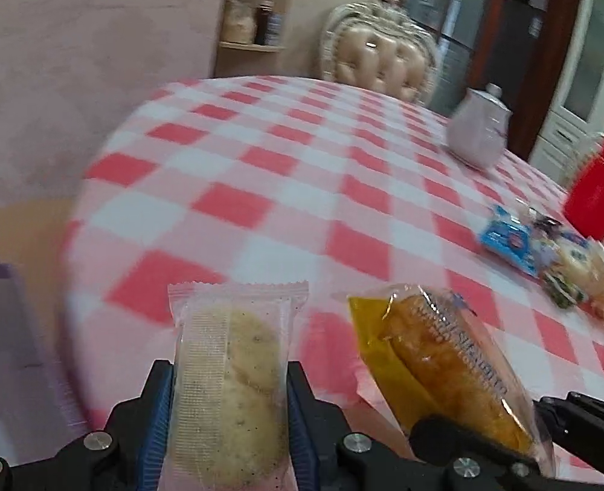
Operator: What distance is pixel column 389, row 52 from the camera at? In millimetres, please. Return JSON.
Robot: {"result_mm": 1328}
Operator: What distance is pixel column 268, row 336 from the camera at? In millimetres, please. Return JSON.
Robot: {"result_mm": 121}
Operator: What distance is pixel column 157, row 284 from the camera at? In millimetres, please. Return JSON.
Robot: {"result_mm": 202}
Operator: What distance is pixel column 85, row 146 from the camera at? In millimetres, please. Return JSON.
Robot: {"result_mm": 930}
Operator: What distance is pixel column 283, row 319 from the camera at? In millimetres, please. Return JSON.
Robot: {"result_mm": 127}
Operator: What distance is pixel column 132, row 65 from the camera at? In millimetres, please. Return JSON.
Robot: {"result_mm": 850}
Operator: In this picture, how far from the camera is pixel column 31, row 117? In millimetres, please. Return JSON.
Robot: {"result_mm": 803}
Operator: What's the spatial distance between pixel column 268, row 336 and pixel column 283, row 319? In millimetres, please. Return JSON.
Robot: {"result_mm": 9}
